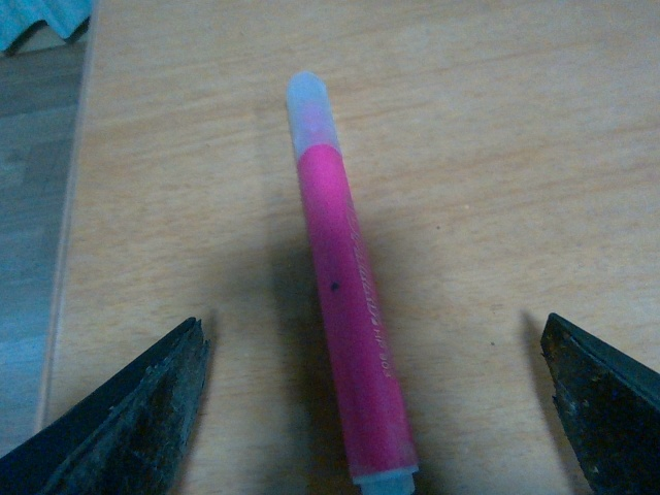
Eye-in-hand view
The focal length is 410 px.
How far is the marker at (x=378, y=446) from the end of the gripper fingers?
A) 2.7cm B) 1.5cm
A

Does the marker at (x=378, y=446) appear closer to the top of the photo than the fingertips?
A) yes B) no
B

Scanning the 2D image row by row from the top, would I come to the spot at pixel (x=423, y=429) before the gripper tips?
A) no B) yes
A

